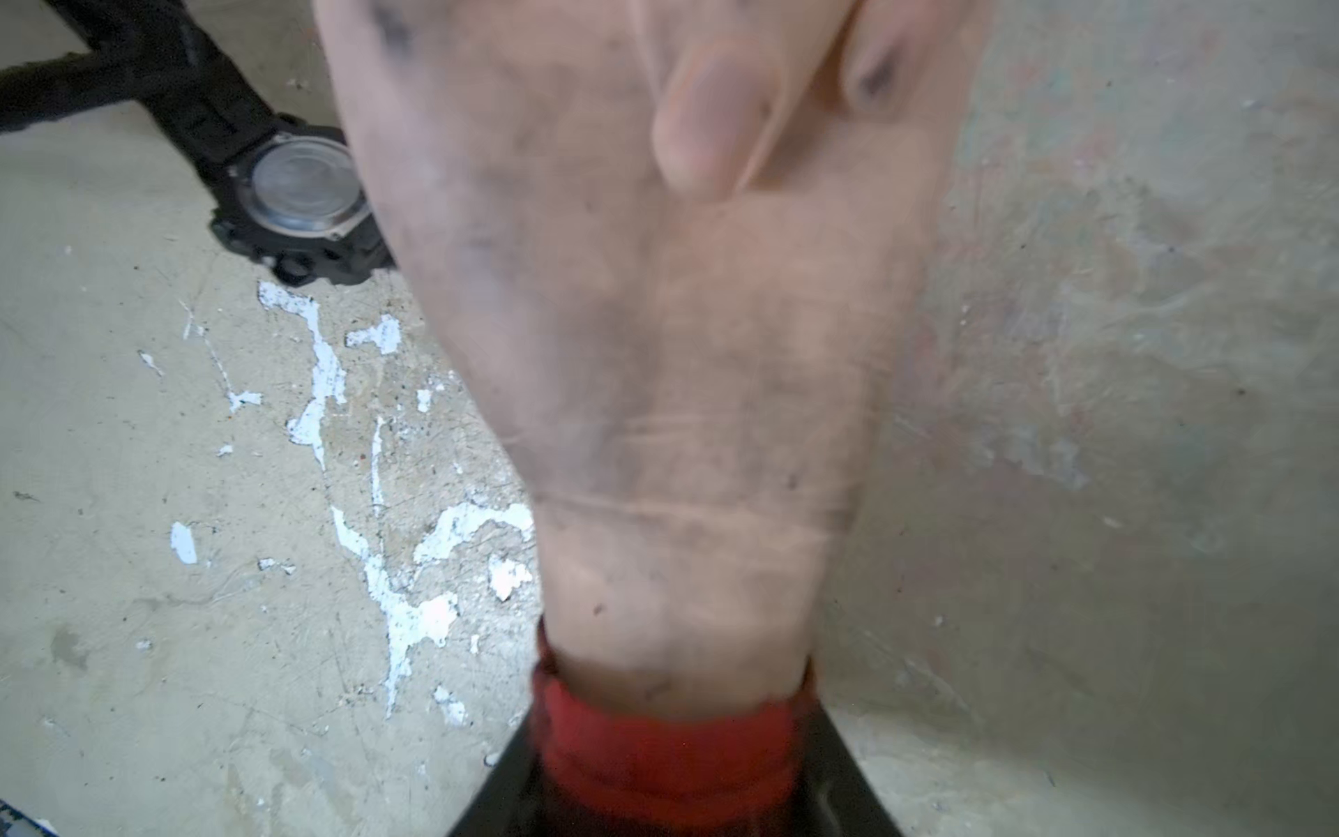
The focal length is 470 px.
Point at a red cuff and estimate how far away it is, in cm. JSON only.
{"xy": [736, 774], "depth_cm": 5.9}
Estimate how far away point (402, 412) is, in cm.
16.9
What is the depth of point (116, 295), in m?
0.201
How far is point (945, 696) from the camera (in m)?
0.130
